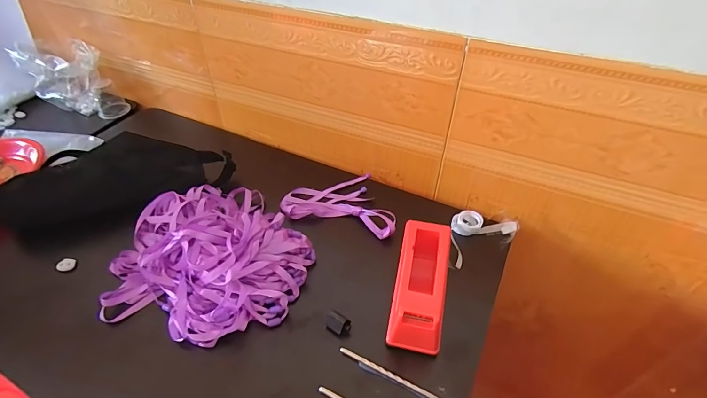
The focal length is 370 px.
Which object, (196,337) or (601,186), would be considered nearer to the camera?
(196,337)

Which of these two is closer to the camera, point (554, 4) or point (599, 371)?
point (554, 4)

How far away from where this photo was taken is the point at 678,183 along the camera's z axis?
1.564 feet

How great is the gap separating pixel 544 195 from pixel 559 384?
528 millimetres

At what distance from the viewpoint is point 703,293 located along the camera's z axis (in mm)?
547

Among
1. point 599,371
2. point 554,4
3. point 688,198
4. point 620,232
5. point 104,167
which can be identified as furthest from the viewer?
point 599,371

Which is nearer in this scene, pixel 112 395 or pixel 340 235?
pixel 112 395

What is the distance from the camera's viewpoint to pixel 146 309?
1.550 feet

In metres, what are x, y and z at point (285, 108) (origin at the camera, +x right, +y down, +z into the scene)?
(-0.125, -0.167, 0.688)

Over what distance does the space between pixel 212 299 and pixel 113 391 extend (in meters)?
0.15

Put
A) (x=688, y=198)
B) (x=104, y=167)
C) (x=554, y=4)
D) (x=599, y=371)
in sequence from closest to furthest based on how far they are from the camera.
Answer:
1. (x=554, y=4)
2. (x=688, y=198)
3. (x=104, y=167)
4. (x=599, y=371)

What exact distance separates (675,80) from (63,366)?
77.9cm

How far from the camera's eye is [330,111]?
2.134 ft

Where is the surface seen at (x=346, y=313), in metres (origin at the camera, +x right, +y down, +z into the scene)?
(-0.010, 0.149, 0.485)

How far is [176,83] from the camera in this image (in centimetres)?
88.1

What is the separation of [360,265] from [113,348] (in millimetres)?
333

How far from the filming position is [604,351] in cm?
72.9

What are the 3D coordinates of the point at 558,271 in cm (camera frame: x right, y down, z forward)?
(34.6, 12.3, 64.0)

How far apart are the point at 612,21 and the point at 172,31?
2.194 ft

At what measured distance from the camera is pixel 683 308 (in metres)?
0.58

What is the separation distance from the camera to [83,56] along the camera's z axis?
813 millimetres

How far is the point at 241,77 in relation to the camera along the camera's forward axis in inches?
26.60

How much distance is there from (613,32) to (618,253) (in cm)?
33.3
